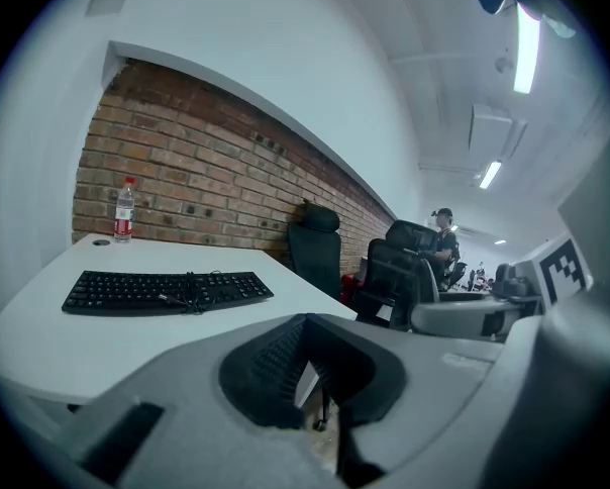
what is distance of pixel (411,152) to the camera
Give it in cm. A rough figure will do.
193 cm
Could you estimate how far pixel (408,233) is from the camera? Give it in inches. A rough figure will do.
33 in
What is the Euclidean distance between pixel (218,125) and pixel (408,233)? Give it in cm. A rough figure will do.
114 cm
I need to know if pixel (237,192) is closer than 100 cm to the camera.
Yes
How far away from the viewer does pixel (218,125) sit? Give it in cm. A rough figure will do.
50 cm
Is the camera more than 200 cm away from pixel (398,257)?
No
